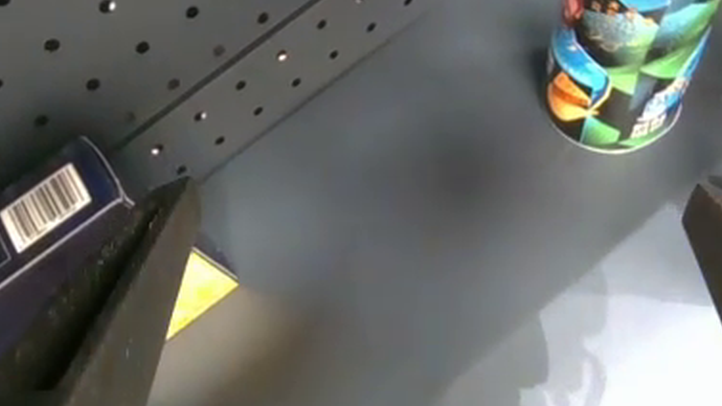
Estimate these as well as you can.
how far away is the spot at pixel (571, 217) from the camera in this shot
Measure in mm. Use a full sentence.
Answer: The camera is separated from the spot at pixel (571, 217) by 278mm.
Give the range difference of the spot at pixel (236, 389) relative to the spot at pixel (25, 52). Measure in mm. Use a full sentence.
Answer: Depth-wise, the spot at pixel (236, 389) exceeds the spot at pixel (25, 52) by 54mm.
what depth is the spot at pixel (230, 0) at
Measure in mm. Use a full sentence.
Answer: Seen from the camera, the spot at pixel (230, 0) lies at a depth of 260mm.
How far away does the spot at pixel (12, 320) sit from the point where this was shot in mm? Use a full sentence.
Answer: The distance between the lens and the spot at pixel (12, 320) is 221mm.
